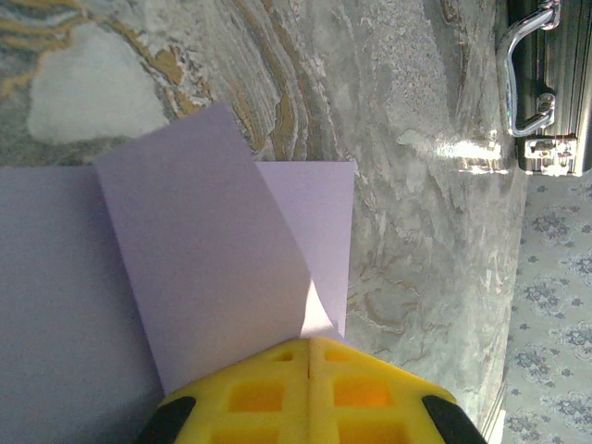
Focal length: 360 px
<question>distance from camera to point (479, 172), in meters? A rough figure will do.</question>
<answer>0.26 meters, roughly.</answer>
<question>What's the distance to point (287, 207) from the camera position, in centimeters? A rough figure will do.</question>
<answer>I'd say 9 centimeters.</answer>
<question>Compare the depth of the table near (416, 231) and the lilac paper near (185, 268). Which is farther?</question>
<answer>The table, by depth.</answer>
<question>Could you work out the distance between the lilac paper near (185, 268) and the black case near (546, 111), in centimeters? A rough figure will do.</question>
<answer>Roughly 35 centimeters.</answer>
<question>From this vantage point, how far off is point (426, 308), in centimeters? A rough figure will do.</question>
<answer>It's 20 centimeters away.</answer>
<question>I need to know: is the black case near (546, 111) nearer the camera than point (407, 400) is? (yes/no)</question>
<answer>no</answer>
